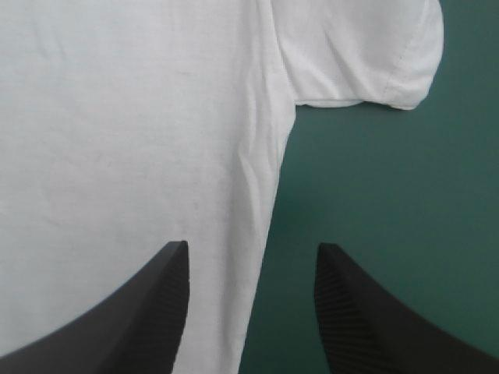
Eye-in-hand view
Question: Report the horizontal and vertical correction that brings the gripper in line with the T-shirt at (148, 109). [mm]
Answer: left by 50 millimetres / up by 34 millimetres

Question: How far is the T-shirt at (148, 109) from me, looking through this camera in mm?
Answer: 186 millimetres

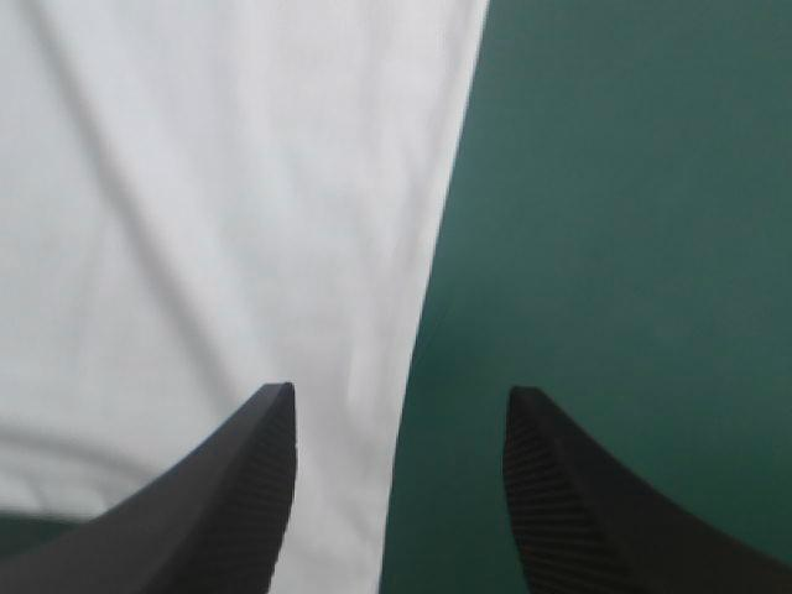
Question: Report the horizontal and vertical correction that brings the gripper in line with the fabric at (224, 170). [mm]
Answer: left by 63 millimetres / up by 28 millimetres

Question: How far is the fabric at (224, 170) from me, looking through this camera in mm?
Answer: 222 millimetres

